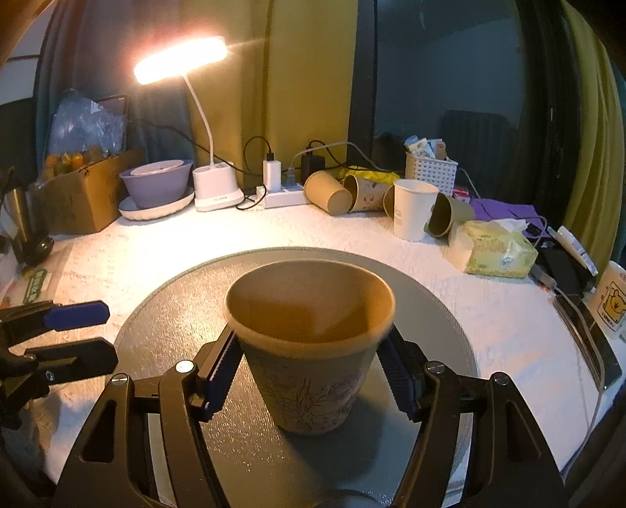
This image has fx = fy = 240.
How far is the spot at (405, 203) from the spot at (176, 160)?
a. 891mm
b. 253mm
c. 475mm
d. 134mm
c.
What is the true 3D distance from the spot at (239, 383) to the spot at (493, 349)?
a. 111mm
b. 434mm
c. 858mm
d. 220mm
d.
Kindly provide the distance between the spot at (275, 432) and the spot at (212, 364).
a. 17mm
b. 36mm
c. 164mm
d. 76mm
d.
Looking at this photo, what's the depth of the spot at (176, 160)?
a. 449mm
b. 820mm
a.
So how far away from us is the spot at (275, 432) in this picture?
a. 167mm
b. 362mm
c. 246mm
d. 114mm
d.
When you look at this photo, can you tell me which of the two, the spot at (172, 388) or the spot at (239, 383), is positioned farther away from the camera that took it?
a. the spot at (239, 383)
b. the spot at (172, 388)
a.
